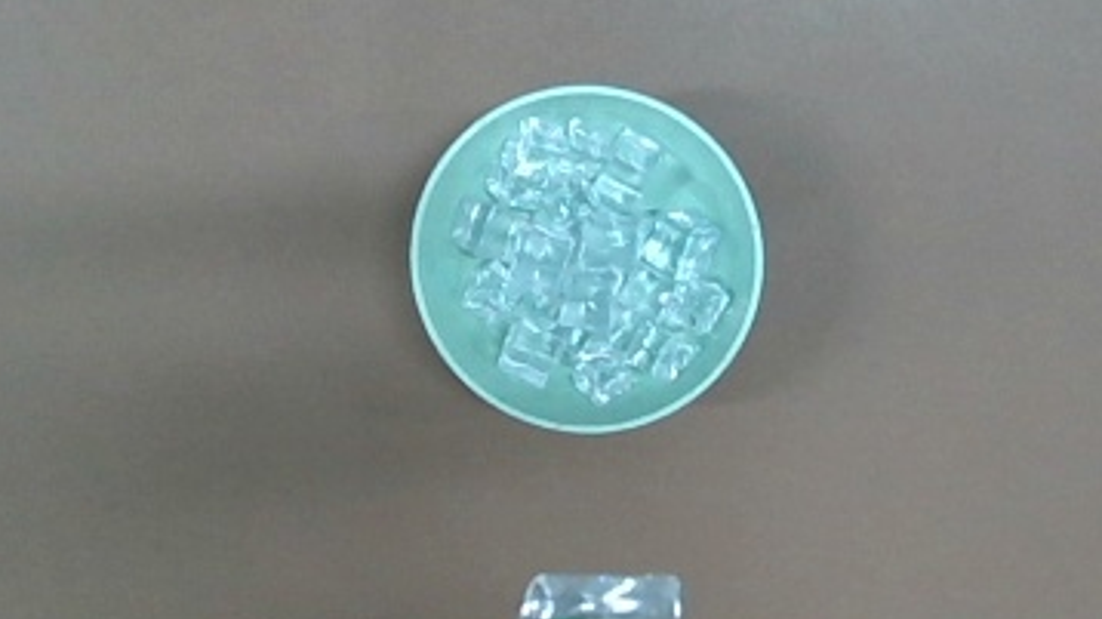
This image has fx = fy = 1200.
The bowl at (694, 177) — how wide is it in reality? It's about 13cm across.
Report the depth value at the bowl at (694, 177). I'd say 48cm.
